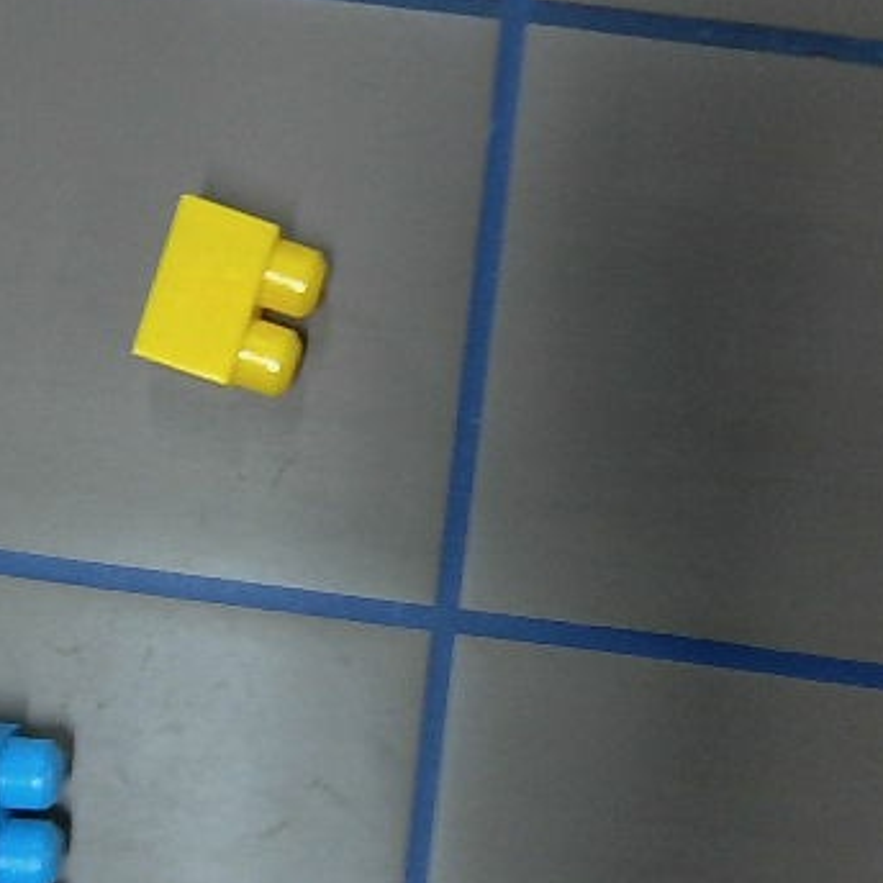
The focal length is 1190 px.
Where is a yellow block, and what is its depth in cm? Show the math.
Pixel: (227, 273)
Opposite edges: (206, 379), (260, 218)
Size in pixels = √((260 − 206)² + (379 − 218)²) = 170 px
True size ≈ 6.2 cm
Distance from the camera = focal length × true size ÷ size in pixels = 1190 × 6.2 ÷ 170 = 43.4 cm
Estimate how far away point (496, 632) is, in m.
0.47
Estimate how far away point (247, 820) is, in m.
0.48
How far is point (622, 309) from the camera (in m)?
0.47
